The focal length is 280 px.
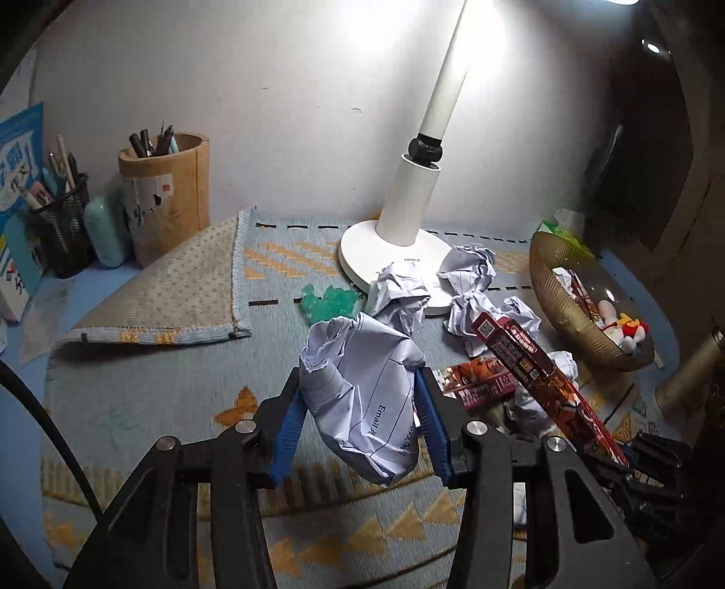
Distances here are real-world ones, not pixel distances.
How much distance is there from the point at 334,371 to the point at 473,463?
5.9cm

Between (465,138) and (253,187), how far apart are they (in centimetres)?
29.1

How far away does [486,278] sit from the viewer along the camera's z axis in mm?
266

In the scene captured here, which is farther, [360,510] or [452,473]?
[360,510]

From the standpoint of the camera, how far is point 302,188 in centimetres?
31.6

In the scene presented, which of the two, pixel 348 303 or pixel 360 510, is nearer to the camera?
pixel 360 510

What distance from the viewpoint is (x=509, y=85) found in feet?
0.864

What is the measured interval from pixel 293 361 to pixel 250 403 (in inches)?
1.85

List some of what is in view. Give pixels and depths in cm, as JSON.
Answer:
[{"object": "green tissue pack", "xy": [562, 227], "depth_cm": 46.0}, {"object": "crumpled paper ball", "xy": [363, 385], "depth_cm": 10.5}, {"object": "green plastic scrap", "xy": [329, 301], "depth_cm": 23.6}]

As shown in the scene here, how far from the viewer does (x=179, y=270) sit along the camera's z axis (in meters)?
0.199

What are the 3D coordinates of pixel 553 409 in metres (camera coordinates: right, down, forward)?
(0.135, 0.074, 0.149)

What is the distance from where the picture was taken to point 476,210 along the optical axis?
423 mm

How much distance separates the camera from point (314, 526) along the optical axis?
0.122 meters

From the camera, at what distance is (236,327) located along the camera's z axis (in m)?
0.201

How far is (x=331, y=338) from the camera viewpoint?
4.19 inches

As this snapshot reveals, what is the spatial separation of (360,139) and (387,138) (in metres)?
0.034

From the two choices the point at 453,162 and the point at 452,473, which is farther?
the point at 453,162

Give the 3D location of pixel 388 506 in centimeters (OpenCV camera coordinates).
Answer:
(1.8, 12.7, 14.0)
